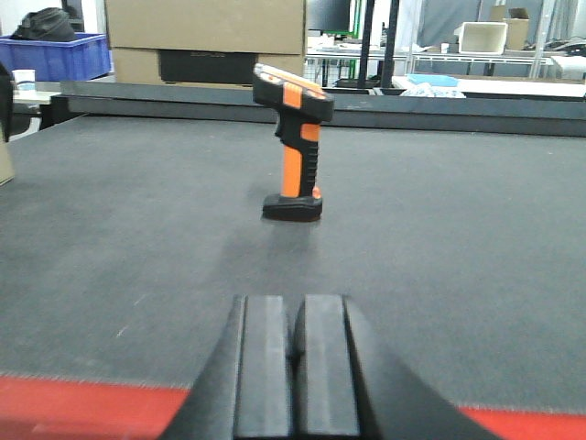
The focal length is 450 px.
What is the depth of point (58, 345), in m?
0.337
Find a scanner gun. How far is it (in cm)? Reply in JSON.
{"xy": [293, 143], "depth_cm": 51.6}
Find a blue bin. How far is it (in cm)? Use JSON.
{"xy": [54, 54], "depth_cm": 176.8}
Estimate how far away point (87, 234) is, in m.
0.513
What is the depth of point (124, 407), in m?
0.289
